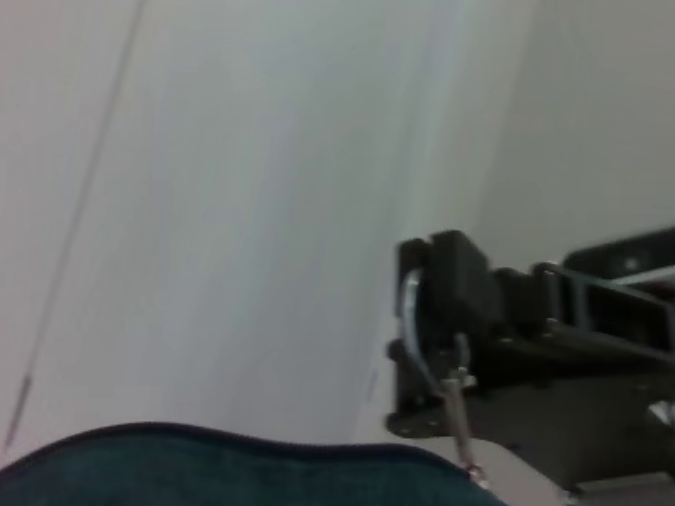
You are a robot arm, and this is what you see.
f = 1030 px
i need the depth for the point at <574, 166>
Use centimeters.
140.7
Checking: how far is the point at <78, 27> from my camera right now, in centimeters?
55.1
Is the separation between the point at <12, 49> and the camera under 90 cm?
yes
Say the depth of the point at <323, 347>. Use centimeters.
101.7
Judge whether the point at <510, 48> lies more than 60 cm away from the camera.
yes
